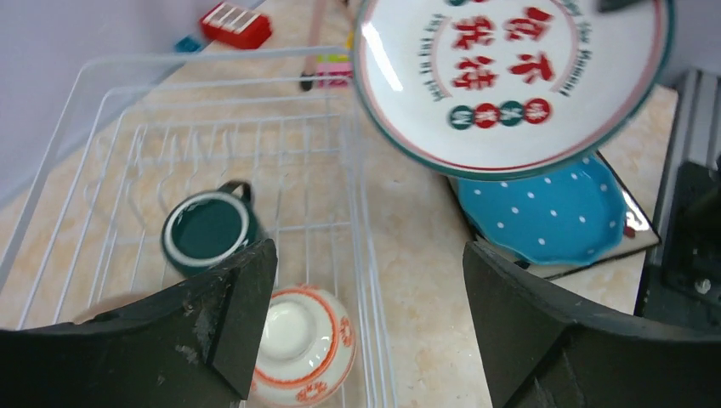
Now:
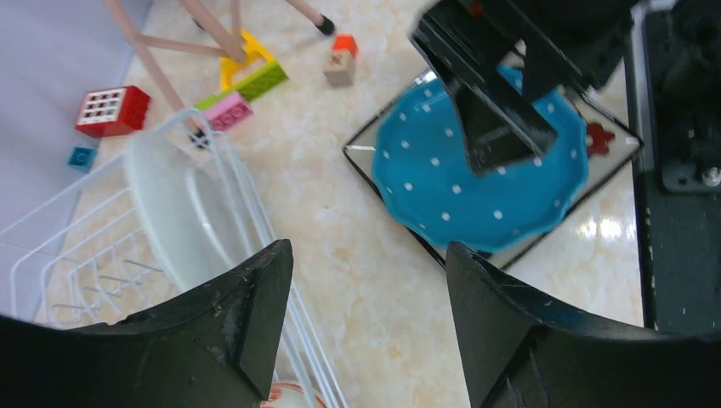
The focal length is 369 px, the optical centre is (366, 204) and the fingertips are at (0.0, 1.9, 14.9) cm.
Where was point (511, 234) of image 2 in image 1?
[549, 258]
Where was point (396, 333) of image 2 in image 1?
[420, 299]
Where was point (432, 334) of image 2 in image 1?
[450, 312]
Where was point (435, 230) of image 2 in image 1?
[490, 231]
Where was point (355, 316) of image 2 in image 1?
[390, 272]
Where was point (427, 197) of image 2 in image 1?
[489, 206]
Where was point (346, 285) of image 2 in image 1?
[390, 246]
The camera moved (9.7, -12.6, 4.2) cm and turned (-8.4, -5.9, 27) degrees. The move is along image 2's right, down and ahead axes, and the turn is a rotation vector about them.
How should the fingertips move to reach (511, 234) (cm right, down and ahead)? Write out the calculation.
Same point in image 1: (549, 258)
Lens distortion: small
Corrected for the turn = (549, 258) rotated by (8.4, 5.9, -27) degrees = (591, 103)
Disparity in y = 103 - 234 = -131 px
Pixels from centre = 103 - 204 = -101 px
Depth = (focal length * move down - pixels from centre * move ahead) / disparity = (369 * (-12.6) - (-101) * 4.2) / (-131) = (-4649.4 - (-424.2)) / (-131) = -4225.2 / (-131) = 32.3 cm
Right of the camera = (x - centre x) * depth / focal length = (511 - 366) * 32.3 / 369 = 12.7 cm
Down from the camera = (y - centre y) * depth / focal length = (234 - 204) * 32.3 / 369 = 2.6 cm
From the fingertips = (right, down, depth) - fingertips = (12.7, 2.6, 32.3) - (0.0, 1.9, 14.9) = (12.7, 0.7, 17.4) cm
Is that point where the fingertips would close? no
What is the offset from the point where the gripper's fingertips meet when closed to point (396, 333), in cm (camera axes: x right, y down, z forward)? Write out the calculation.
Same point in image 1: (420, 299)
Lens distortion: small
Corrected for the turn = (420, 299) rotated by (8.4, 5.9, -27) degrees = (482, 203)
Disparity in y = 203 - 333 = -130 px
Pixels from centre = 203 - 204 = -1 px
Depth = (focal length * move down - pixels from centre * move ahead) / disparity = (369 * (-12.6) - (-1) * 4.2) / (-130) = (-4649.4 - (-4.2)) / (-130) = -4645.2 / (-130) = 35.7 cm
Right of the camera = (x - centre x) * depth / focal length = (396 - 366) * 35.7 / 369 = 2.9 cm
Down from the camera = (y - centre y) * depth / focal length = (333 - 204) * 35.7 / 369 = 12.5 cm
From the fingertips = (right, down, depth) - fingertips = (2.9, 12.5, 35.7) - (0.0, 1.9, 14.9) = (2.9, 10.6, 20.8) cm
Is that point where the fingertips would close? no
